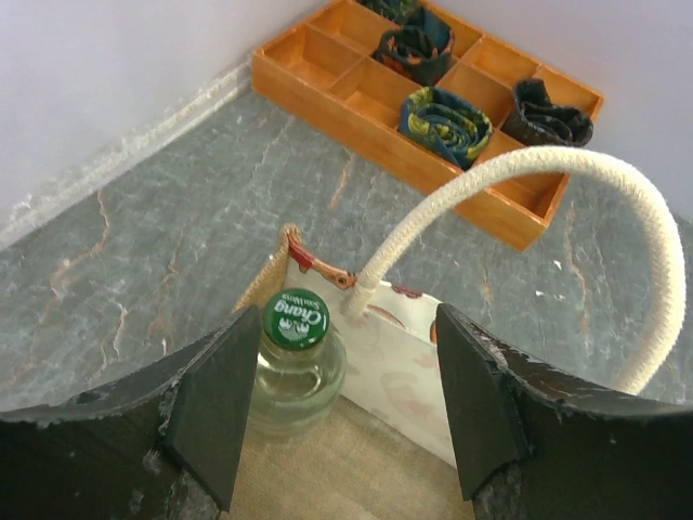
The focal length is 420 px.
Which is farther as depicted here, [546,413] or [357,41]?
[357,41]

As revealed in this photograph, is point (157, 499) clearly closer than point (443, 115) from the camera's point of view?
Yes

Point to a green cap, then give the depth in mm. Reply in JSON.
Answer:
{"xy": [295, 325], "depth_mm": 167}

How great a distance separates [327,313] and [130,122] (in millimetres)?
313

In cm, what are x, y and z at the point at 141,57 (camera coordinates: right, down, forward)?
(-17.6, -16.7, 34.8)

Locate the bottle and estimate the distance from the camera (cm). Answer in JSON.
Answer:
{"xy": [295, 358], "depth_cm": 17.7}

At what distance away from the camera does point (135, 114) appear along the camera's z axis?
14.83 inches

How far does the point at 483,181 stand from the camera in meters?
0.15

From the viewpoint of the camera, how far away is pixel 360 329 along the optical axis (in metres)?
0.24

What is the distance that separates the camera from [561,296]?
0.41 meters

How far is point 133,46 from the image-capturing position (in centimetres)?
33.5

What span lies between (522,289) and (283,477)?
0.27m

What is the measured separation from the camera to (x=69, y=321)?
1.018 feet

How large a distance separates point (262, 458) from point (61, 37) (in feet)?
1.05

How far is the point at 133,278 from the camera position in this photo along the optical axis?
1.105 feet

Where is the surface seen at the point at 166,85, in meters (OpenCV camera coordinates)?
(-0.174, -0.162, 0.389)

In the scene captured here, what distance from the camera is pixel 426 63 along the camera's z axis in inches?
17.50

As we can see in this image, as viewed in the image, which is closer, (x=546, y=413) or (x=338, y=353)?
(x=546, y=413)

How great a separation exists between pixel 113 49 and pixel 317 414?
0.31m
